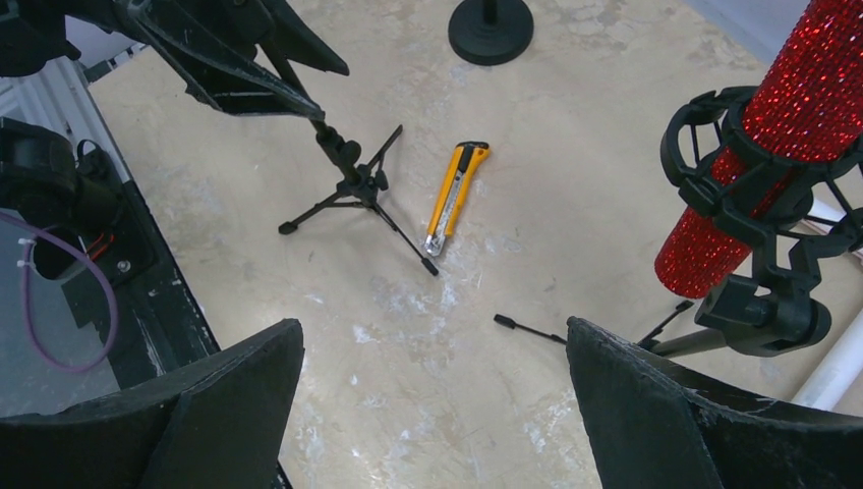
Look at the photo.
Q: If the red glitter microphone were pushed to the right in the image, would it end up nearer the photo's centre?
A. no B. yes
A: A.
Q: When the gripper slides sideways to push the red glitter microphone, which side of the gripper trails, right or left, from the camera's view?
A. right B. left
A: B.
